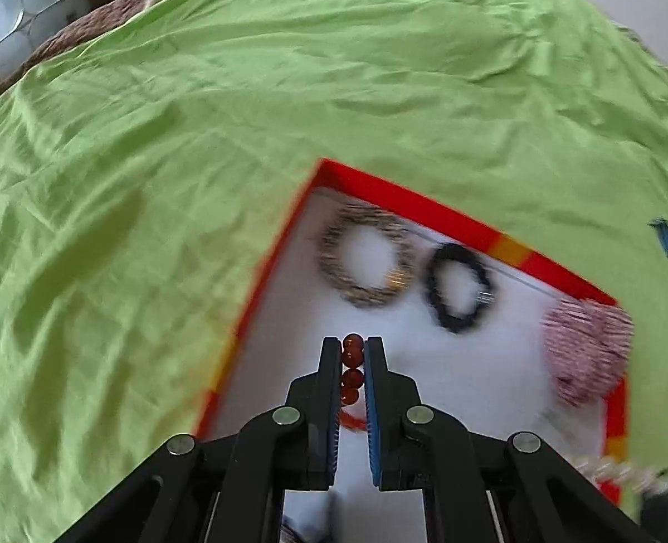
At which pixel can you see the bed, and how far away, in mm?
(189, 121), 205 mm

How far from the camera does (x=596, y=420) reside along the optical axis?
18.1 cm

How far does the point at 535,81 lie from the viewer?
0.358 m

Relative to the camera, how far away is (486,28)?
1.046 ft

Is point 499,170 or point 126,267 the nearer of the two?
point 126,267

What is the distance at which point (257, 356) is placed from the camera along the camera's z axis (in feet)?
0.517

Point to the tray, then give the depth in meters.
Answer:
(414, 200), 0.200 meters

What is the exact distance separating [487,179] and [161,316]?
264mm

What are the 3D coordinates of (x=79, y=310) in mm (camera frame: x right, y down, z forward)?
(-131, 21, 140)

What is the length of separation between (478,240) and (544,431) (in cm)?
13.5

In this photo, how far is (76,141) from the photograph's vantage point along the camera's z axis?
6.85 inches

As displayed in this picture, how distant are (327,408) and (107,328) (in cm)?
12.6

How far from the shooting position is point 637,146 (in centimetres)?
34.3

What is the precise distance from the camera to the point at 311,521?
128mm

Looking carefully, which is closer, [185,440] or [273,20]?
[185,440]

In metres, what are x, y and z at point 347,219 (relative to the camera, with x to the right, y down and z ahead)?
(0.008, -0.031, 0.200)

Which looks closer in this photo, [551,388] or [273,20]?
[551,388]

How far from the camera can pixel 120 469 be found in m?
0.118

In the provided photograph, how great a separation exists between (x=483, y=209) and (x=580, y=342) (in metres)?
0.127
